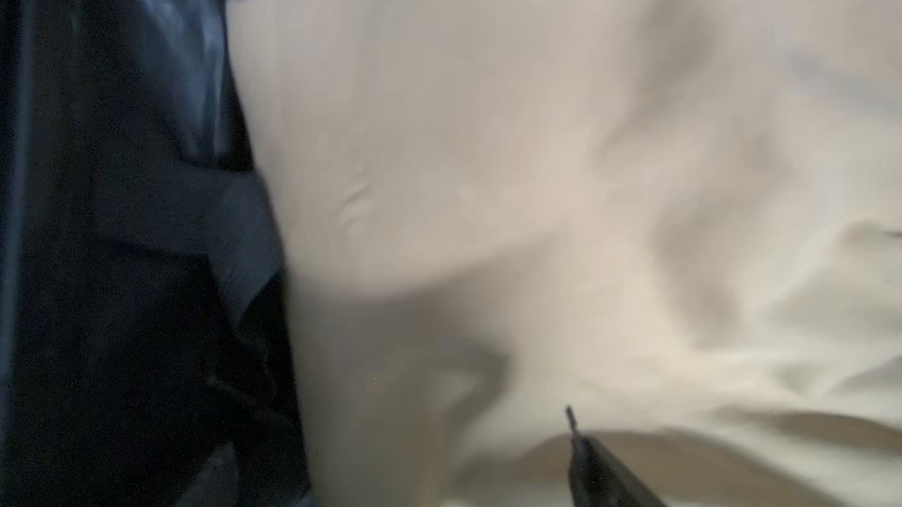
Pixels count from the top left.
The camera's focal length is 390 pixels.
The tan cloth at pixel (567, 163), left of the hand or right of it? right
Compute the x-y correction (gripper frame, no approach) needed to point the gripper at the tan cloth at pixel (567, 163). Right 1.7 in, up 2.3 in
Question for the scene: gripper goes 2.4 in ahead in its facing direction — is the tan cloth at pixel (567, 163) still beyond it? No
